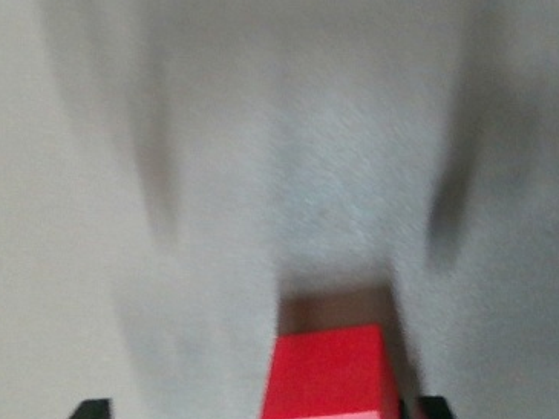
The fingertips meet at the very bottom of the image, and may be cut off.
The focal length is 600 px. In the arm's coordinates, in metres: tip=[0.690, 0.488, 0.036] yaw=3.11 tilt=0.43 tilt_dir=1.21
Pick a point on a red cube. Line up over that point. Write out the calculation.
Red cube: pixel (328, 418)
Going straight down, the gripper lands at: (280, 346)
Gap right in the image ≈ 0.018 m
Gap up in the image ≈ 0.013 m, ignoring height (the point only appears below the landing spot because of the viewpoint)
Image right, in the arm's axes = (cos(yaw), sin(yaw)) = (cos(3.11), sin(3.11)) = (-1.000, 0.032)
Image up, in the arm's axes = (-sin(yaw), cos(yaw)) = (-0.032, -1.000)
Move = gap right * image right + gap up * image up = 0.018 * (-1.000, 0.032) + 0.013 * (-0.032, -1.000) = (-0.018, -0.012) m
Target = tip + move = (0.690, 0.488) + (-0.018, -0.012) = (0.672, 0.476) m
Length of the move = sqrt((-0.018)^2 + (-0.012)^2) = 0.022 m
Already lined up (within 0.02 m)? 0.022 >= 0.02, so no
